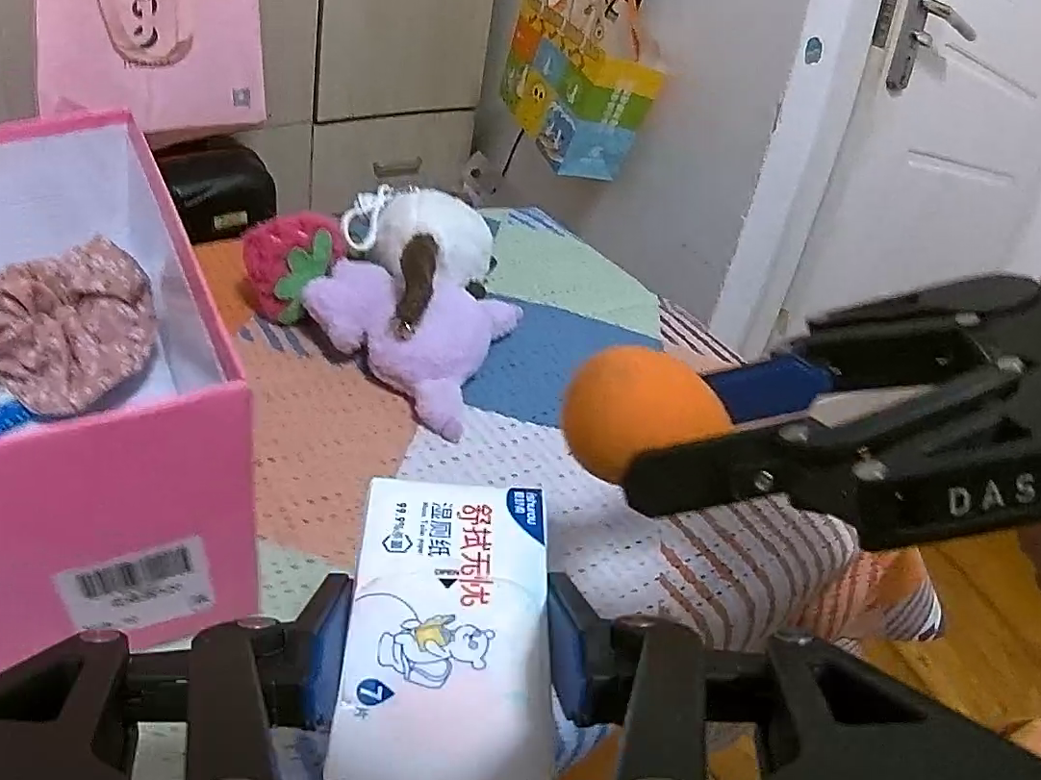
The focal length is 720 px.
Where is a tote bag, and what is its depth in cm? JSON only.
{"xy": [154, 46], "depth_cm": 81.2}
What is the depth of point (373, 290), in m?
0.379
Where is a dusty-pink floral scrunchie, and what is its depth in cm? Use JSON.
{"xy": [58, 320], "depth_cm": 30.4}
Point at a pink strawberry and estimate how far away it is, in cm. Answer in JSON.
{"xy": [284, 267], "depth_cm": 38.7}
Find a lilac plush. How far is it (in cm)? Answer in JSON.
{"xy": [423, 330], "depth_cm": 35.8}
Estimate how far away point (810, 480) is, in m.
0.148
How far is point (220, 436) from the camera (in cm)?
19.1
